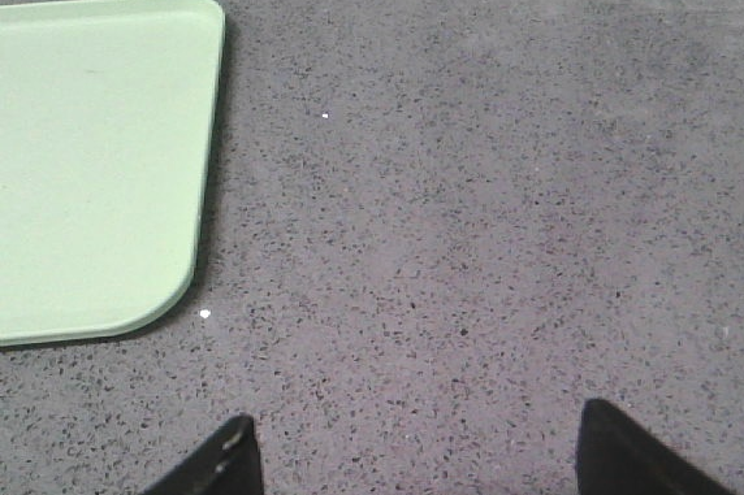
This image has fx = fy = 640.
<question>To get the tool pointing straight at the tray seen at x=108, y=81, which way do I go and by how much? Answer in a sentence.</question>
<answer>You'd go 190 mm to the left and 47 mm up.</answer>
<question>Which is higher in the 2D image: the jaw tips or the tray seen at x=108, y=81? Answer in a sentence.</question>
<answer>In the 2D image, the tray seen at x=108, y=81 appears higher than the jaw tips.</answer>
